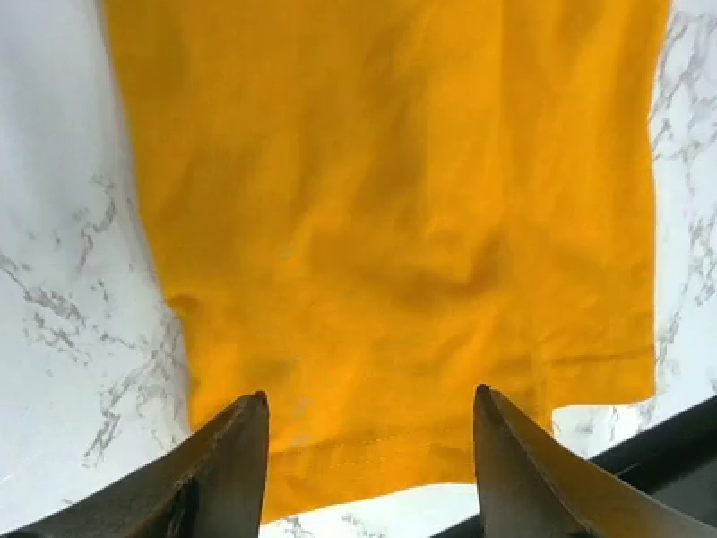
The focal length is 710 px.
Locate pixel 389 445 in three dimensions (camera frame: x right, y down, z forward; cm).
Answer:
(1.1, 5.9, 23.1)

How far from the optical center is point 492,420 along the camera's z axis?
0.421ft

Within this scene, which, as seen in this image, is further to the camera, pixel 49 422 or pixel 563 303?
pixel 563 303

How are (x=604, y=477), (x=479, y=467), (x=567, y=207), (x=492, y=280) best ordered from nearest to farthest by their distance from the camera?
(x=604, y=477), (x=479, y=467), (x=492, y=280), (x=567, y=207)

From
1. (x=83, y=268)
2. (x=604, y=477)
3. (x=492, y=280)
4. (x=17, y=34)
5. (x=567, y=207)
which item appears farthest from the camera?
(x=567, y=207)

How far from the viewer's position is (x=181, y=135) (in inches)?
7.12

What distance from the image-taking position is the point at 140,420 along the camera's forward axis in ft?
0.693

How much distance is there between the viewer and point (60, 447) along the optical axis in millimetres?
203

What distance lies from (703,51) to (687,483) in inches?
8.29

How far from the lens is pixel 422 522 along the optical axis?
10.83 inches

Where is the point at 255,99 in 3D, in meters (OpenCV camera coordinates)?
(-0.027, -0.044, 0.189)

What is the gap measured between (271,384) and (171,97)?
8.7 cm

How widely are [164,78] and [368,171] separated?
0.060 metres

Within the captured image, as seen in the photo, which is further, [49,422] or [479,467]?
[49,422]

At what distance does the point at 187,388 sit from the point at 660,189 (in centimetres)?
19.6

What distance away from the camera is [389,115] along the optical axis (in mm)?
202

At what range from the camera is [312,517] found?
9.86 inches

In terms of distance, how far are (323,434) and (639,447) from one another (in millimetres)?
180

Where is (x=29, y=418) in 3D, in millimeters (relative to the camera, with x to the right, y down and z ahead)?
(-93, 42, 197)

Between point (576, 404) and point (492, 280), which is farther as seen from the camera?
point (576, 404)

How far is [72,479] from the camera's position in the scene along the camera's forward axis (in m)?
0.207

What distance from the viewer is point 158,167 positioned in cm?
18.1

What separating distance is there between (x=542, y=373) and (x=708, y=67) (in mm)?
140
